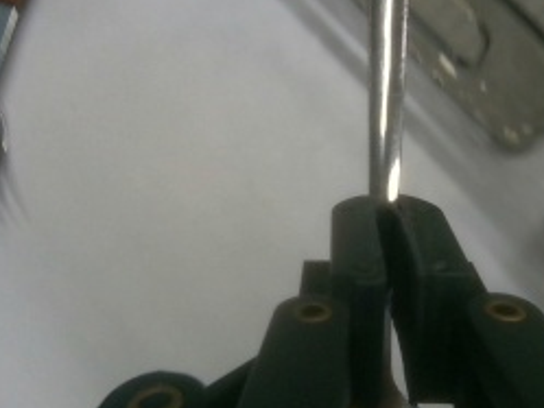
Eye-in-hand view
camera range to the point at [300, 112]	20cm
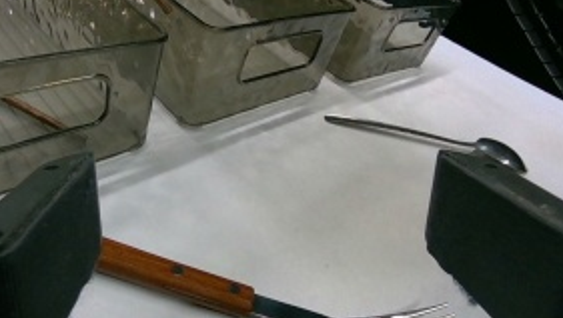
camera range to the point at [417, 295]	25cm
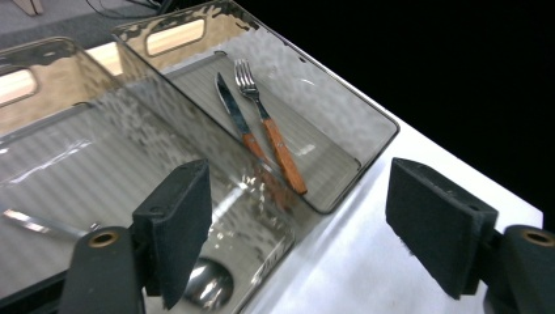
camera range to the point at [204, 272]	23cm
